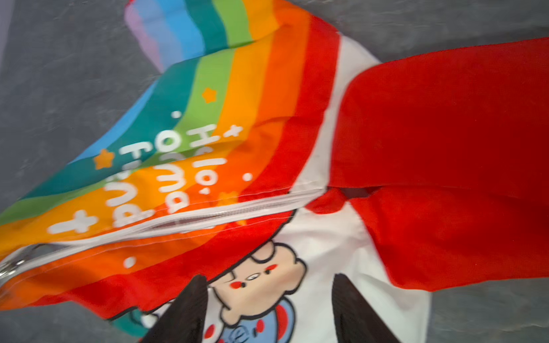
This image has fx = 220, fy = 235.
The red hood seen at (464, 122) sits 18.2 cm from the camera.
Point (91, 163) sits 23.9 cm from the camera.
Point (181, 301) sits 7.6 cm from the camera.
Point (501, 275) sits 16.6 cm from the camera.
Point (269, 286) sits 21.4 cm from the camera.
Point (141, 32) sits 30.8 cm from the camera.
